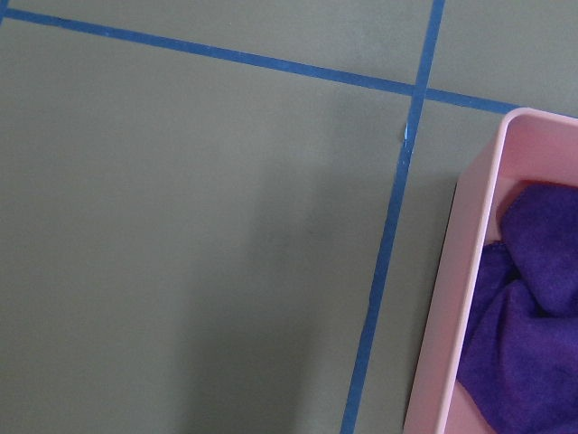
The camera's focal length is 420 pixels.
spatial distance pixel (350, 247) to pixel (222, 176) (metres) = 0.124
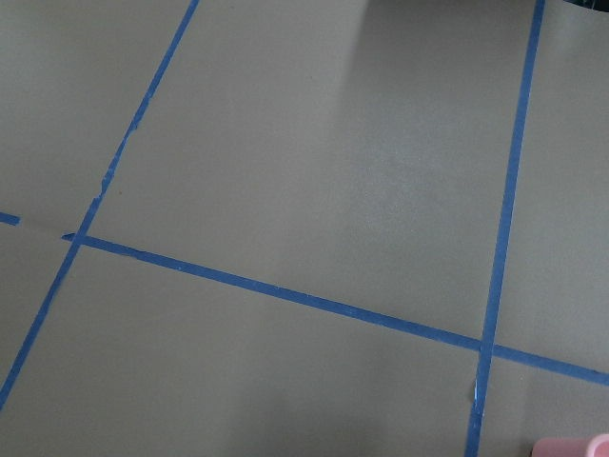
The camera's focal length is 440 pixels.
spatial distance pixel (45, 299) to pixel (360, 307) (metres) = 0.298
